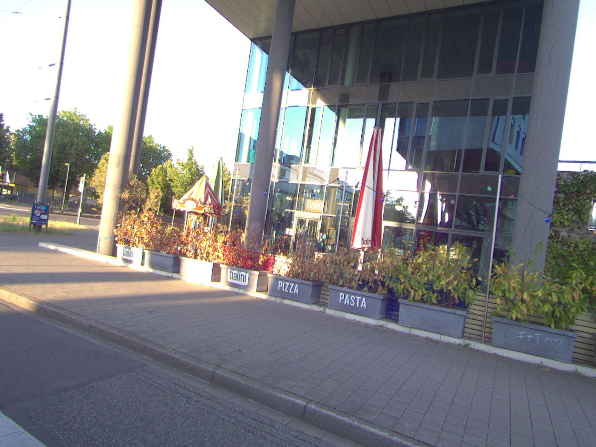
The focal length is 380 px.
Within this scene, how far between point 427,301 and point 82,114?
3047 inches

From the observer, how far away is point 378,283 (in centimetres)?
690

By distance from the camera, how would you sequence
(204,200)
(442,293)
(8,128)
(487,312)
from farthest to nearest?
1. (8,128)
2. (204,200)
3. (442,293)
4. (487,312)

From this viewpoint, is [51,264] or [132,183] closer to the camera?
[51,264]

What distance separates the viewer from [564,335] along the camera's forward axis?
5.18 m

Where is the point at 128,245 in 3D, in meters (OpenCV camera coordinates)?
(-4.50, 0.56, 10.02)

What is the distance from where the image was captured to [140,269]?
31.0 ft

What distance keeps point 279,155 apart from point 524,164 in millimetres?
11950

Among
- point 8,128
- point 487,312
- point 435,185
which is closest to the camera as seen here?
point 487,312

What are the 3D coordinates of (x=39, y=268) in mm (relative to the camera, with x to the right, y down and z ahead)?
(-5447, 924, 7931)

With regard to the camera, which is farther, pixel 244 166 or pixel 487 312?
pixel 244 166

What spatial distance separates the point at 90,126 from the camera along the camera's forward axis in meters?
69.1

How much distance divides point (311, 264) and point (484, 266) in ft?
28.8

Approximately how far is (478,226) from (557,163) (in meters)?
6.69

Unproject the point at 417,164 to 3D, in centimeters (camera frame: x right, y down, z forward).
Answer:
(464, -222, 1497)

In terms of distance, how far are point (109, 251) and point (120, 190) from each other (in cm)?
180

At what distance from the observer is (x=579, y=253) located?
1629 centimetres

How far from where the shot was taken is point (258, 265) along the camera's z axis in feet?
26.2

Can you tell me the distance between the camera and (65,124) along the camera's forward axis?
58.3m

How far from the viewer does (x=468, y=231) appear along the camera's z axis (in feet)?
45.6

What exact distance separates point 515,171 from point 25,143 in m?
70.7

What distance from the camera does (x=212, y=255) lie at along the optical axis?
8.14 meters

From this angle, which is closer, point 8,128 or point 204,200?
point 204,200
